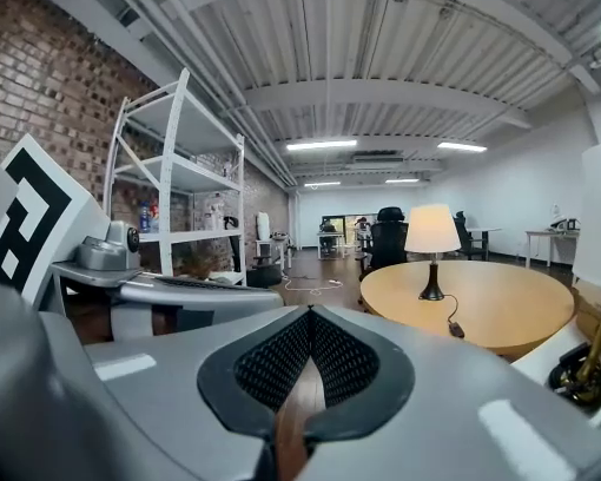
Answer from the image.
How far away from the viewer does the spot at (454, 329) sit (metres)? 0.37 metres
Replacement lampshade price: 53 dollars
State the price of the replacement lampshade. 53 dollars
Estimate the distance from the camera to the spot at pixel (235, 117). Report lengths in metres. 2.11 metres
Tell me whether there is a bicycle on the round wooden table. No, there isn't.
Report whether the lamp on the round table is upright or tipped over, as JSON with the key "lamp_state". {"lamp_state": "upright"}
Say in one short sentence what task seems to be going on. A gripper seems to be approaching a round table with a lamp on it, but the exact task isn't clear.
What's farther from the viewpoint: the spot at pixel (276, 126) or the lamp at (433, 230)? the spot at pixel (276, 126)
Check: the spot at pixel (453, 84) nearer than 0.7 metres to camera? nope
